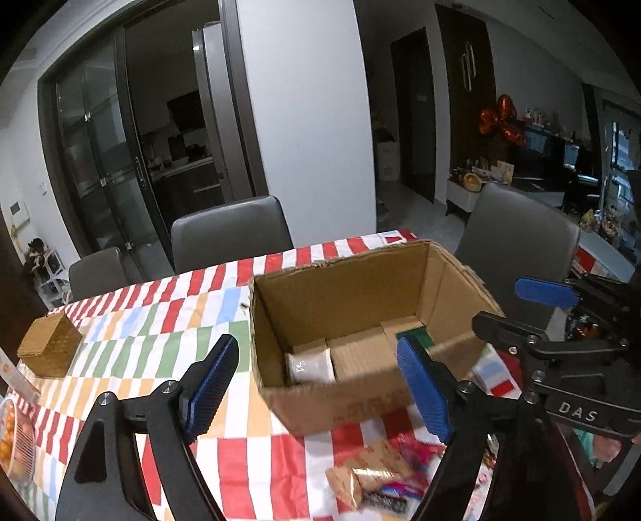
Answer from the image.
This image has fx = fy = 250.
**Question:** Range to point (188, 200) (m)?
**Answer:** 3.010

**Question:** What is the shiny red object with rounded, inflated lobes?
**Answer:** A foil balloon

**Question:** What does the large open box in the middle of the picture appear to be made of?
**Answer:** It appears to be made of brown corrugated cardboard.

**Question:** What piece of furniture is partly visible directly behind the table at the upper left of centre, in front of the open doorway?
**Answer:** A dark grey chair

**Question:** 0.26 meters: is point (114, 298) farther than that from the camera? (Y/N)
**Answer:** Y

